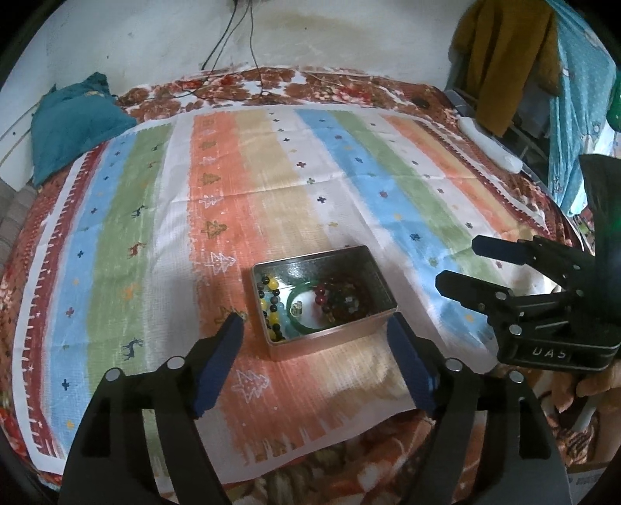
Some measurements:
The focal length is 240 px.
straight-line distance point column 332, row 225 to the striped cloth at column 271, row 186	0.14m
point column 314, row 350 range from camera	0.26m
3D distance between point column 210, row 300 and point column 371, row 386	0.22m
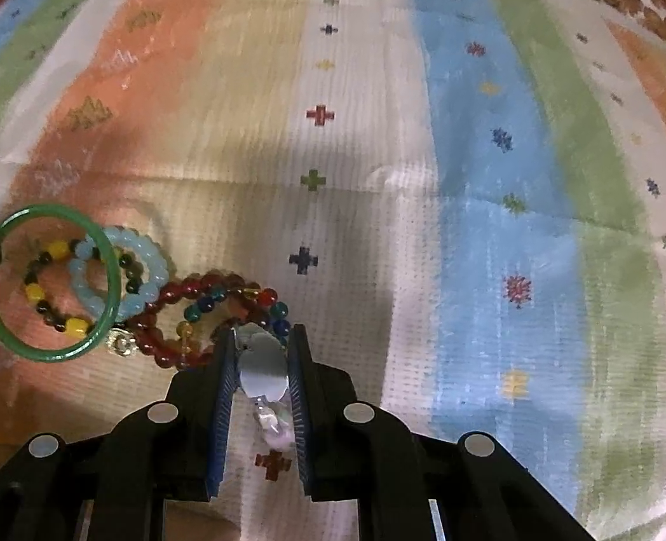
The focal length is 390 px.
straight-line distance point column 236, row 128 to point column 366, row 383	0.19m
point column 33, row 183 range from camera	0.23m
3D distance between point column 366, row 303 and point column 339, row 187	0.08m
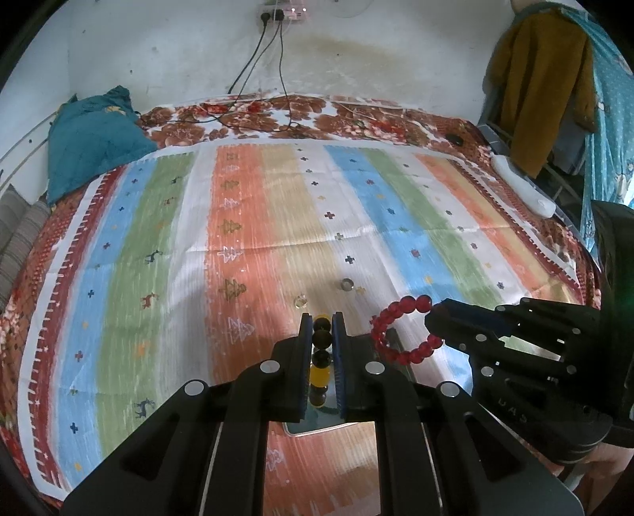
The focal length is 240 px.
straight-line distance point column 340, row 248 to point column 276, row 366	0.35m
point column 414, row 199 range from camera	0.57m
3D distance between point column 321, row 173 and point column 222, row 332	0.44m
